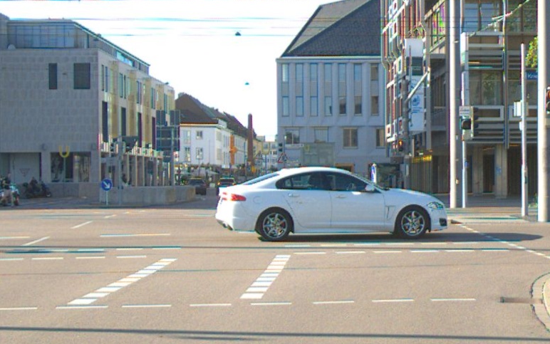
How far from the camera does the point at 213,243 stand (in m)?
23.2

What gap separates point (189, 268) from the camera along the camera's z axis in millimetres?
17786

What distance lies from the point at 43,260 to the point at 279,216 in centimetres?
568

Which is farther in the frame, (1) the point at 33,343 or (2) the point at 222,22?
(2) the point at 222,22

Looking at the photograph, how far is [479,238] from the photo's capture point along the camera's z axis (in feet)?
78.0

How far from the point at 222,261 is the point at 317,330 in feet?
27.6

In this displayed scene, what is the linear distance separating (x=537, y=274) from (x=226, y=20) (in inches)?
781

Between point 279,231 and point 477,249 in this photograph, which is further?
point 279,231

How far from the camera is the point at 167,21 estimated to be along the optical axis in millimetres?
34020

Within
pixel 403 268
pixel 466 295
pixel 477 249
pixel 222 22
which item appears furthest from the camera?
pixel 222 22

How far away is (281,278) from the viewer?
1595 centimetres

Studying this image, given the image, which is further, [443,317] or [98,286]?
[98,286]

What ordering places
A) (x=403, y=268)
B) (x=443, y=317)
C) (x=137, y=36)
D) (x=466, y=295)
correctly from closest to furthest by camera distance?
(x=443, y=317) → (x=466, y=295) → (x=403, y=268) → (x=137, y=36)

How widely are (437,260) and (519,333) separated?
8.21 metres

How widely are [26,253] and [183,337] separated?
1132 centimetres

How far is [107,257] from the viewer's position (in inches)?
798

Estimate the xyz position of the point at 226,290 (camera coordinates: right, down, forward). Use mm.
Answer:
(-586, 1401, 14427)

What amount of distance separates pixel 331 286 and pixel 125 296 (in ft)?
8.77

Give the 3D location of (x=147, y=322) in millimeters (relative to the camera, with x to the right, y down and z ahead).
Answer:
(-1233, 1401, 11455)

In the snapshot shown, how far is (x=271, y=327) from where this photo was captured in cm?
1097

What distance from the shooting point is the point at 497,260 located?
18.6m

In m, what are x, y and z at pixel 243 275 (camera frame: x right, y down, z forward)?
(-0.45, 1.41, 16.61)

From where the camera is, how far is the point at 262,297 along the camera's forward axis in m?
13.7
